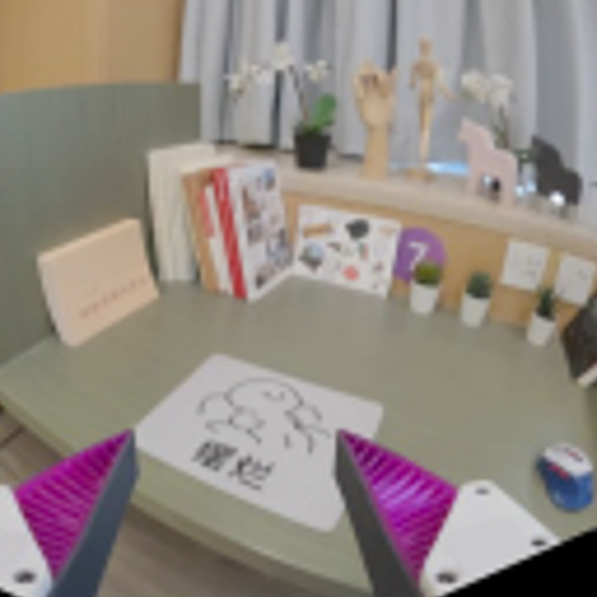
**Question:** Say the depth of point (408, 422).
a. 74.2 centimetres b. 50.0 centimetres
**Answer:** b.

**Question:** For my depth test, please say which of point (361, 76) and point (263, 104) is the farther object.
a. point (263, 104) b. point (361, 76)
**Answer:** a.

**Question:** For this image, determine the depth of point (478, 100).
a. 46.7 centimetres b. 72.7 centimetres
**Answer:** b.

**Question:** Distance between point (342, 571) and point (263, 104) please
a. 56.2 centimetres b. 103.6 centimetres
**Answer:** b.

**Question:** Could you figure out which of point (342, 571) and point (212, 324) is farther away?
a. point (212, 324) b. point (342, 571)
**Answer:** a.

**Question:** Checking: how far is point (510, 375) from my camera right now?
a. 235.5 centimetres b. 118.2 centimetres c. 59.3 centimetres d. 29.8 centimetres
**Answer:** c.

